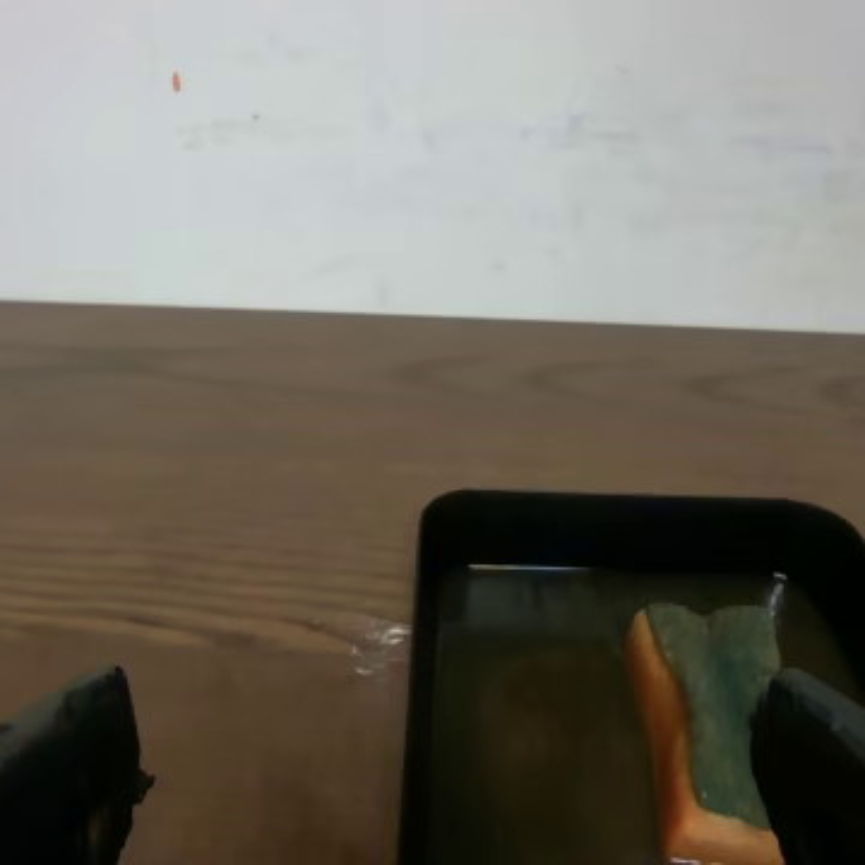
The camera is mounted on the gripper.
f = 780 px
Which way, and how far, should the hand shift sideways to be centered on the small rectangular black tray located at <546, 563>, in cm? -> 4.5 to the right
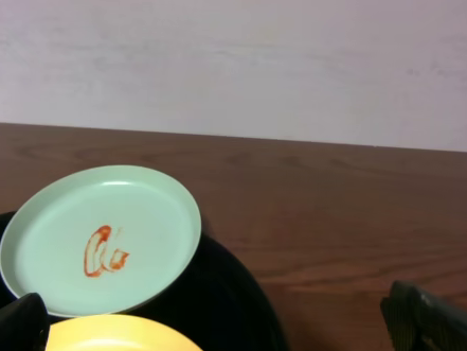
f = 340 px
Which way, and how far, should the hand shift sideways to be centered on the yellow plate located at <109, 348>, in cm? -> 7.1 to the left
